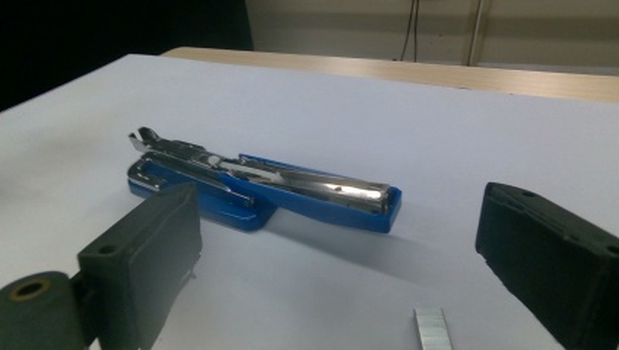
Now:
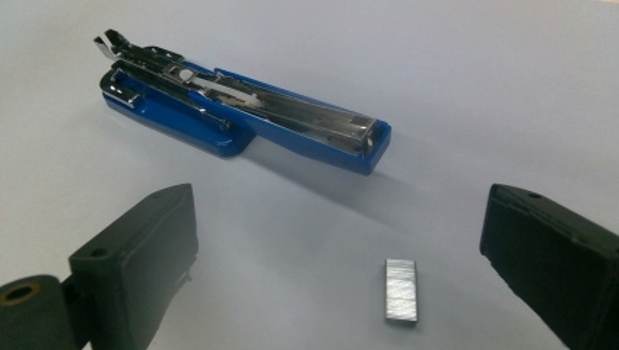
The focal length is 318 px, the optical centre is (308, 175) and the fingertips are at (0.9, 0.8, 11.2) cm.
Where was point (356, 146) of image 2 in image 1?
[374, 210]
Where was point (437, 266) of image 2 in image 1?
[462, 314]
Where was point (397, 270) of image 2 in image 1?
[427, 318]
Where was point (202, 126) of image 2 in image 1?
[226, 204]
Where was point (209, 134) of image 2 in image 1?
[233, 211]
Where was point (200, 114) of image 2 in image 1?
[226, 193]
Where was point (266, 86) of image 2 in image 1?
[288, 166]
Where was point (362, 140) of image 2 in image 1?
[380, 203]
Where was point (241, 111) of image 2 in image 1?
[268, 187]
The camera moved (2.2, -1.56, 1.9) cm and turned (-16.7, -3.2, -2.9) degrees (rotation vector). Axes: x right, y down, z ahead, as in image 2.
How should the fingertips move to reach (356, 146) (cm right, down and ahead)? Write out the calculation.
Match in image 1: (374, 210)
Lens distortion: small
Without the rotation = (374, 210) rotated by (16.7, 3.2, 2.9) degrees = (394, 120)
Disparity in x = 394 - 356 = 38 px
Pixels from centre = 394 - 308 = 86 px
Depth = (focal length * move right - pixels from centre * move ahead) / disparity = (318 * 2.2 - 86 * 1.9) / 38 = (699.6 - 163.4) / 38 = 536.2 / 38 = 14.1 cm
Right of the camera = (x - centre x) * depth / focal length = (356 - 308) * 14.1 / 318 = 2.1 cm
Down from the camera = (y - centre y) * depth / focal length = (146 - 175) * 14.1 / 318 = -1.3 cm
Offset = (right, down, depth) - fingertips = (2.1, -1.3, 14.1) - (0.9, 0.8, 11.2) = (1.2, -2.1, 2.9) cm
Is that point where the fingertips would close? no
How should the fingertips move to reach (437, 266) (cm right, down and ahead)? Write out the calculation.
Match in image 1: (462, 314)
Lens distortion: small
Without the rotation = (462, 314) rotated by (16.7, 3.2, 2.9) degrees = (466, 223)
Disparity in y = 223 - 266 = -43 px
Pixels from centre = 223 - 175 = 48 px
Depth = (focal length * move down - pixels from centre * move ahead) / disparity = (318 * (-1.56) - 48 * 1.9) / (-43) = (-496.08 - 91.2) / (-43) = -587.28 / (-43) = 13.7 cm
Right of the camera = (x - centre x) * depth / focal length = (437 - 308) * 13.7 / 318 = 5.6 cm
Down from the camera = (y - centre y) * depth / focal length = (266 - 175) * 13.7 / 318 = 3.9 cm
Offset = (right, down, depth) - fingertips = (5.6, 3.9, 13.7) - (0.9, 0.8, 11.2) = (4.7, 3.1, 2.5) cm
Is that point where the fingertips would close? no
